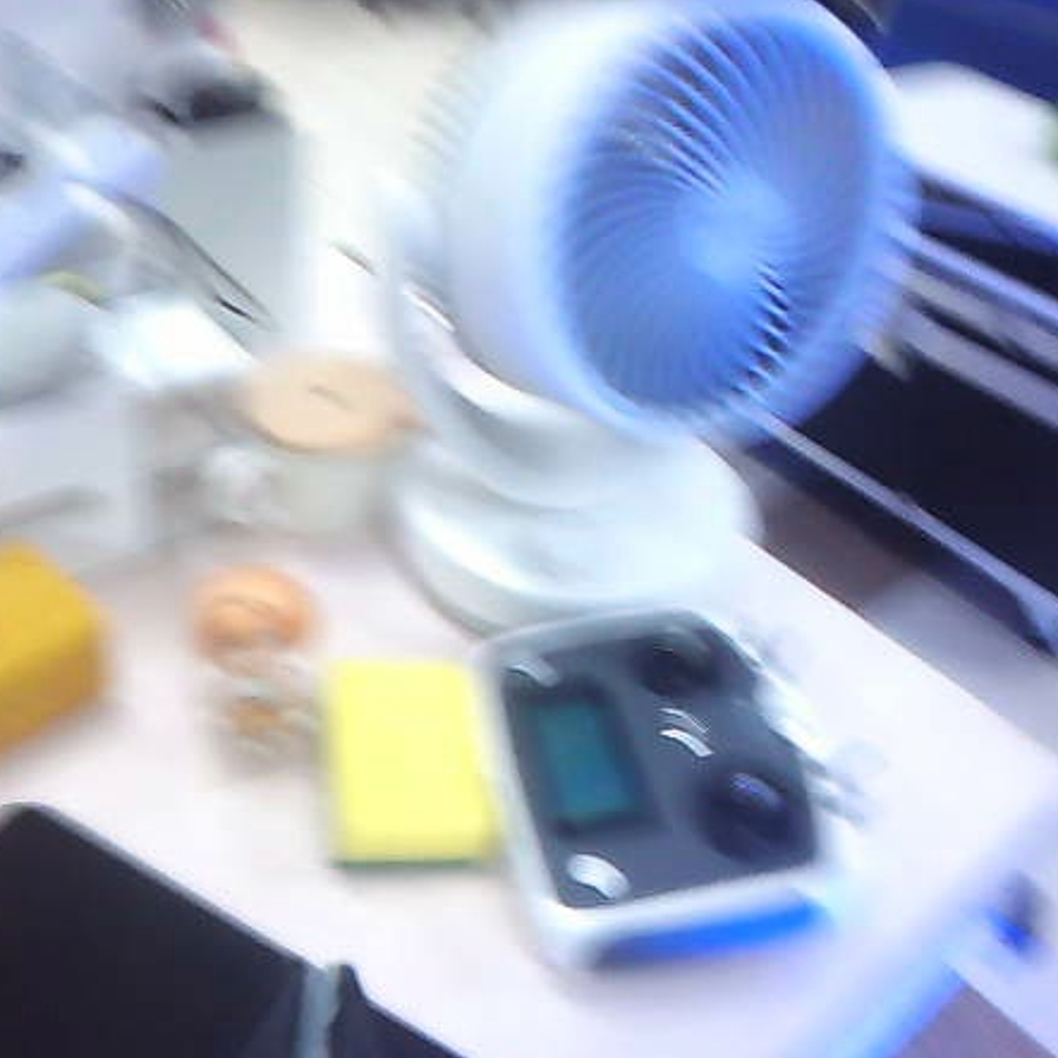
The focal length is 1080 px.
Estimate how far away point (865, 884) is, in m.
0.508
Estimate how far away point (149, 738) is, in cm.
53.9
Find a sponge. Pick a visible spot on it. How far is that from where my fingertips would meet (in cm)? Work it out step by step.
Where the fingertips would meet: at (319, 982), depth ~ 9.5 cm
Sponge: at (408, 762), depth ~ 49.7 cm
Forward = object depth - fingertip depth = 49.7 - 9.5 = 40.2 cm
Right of the fingertips ~ 0.1 cm
Down from the fingertips ~ 6.1 cm
Straight-line distance = sqrt(forward**2 + right**2 + down**2) = sqrt(40.2**2 + 0.1**2 + 6.1**2) = 40.7 cm
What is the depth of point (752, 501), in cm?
203.2
